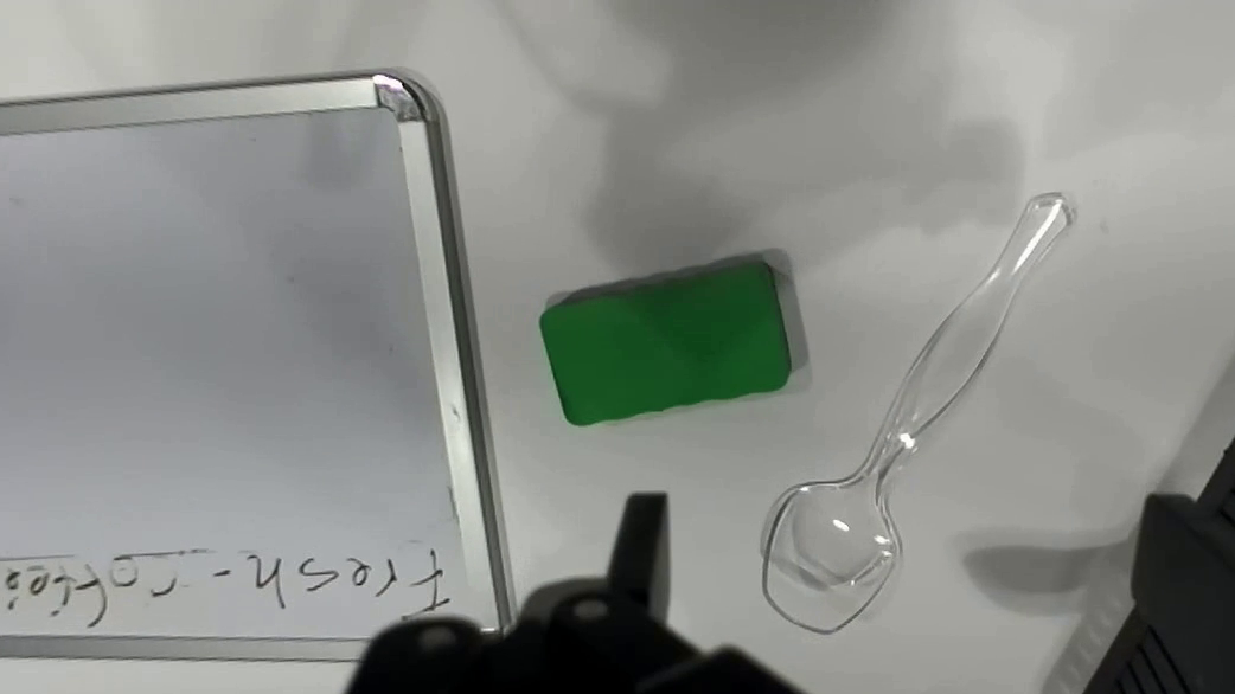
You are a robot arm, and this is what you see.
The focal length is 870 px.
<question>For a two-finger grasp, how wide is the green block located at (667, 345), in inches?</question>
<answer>Close to 2.3 inches.</answer>
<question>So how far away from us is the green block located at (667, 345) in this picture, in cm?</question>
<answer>It's roughly 37.7 centimetres from the lens.</answer>
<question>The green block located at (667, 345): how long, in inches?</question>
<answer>About 4.4 inches.</answer>
